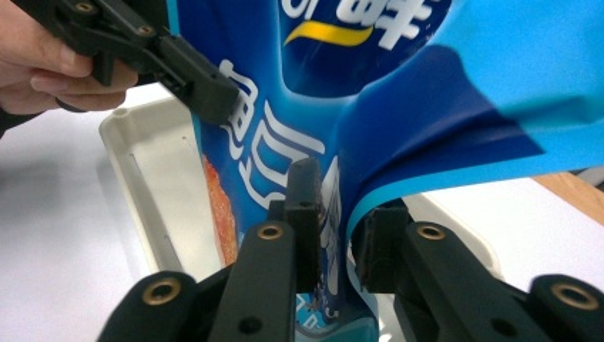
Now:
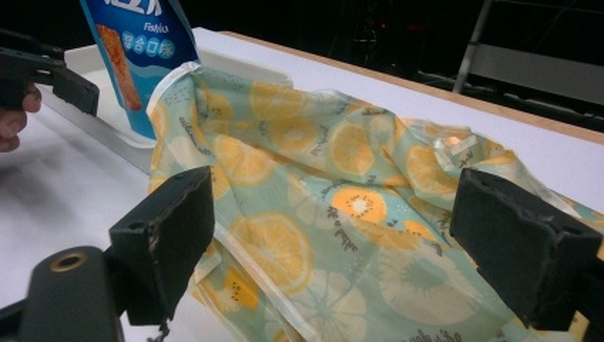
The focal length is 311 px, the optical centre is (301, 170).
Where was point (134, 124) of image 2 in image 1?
hidden
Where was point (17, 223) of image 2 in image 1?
out of view
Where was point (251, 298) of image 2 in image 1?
out of view
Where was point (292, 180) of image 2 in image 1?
out of view
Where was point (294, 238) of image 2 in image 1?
out of view
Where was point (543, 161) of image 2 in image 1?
out of view
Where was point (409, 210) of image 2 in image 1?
out of view
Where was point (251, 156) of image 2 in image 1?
out of view
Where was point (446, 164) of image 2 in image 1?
out of view
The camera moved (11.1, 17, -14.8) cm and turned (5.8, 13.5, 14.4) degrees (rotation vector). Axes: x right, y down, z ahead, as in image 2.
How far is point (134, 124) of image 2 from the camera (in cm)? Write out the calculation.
Same point in image 1: hidden, so can't triangulate
Estimated depth ≈ 33.2 cm
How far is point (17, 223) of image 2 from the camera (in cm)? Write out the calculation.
Same point in image 1: out of view, so can't triangulate
Estimated depth ≈ 24.0 cm
